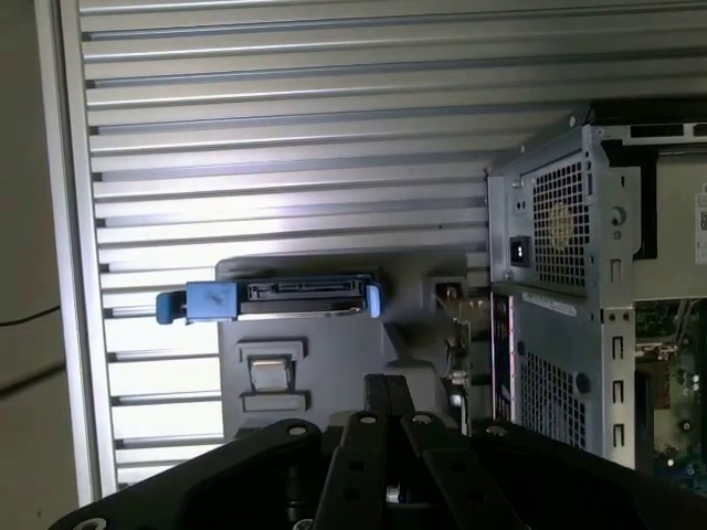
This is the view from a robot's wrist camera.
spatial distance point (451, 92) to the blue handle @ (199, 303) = 28.1cm
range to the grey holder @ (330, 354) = 37.8cm
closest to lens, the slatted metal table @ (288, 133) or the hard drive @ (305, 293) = the hard drive
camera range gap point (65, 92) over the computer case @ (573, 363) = 13.7cm
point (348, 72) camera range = 37.4cm
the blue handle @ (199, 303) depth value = 22.3cm
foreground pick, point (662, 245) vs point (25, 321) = point (662, 245)
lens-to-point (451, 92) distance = 37.5cm
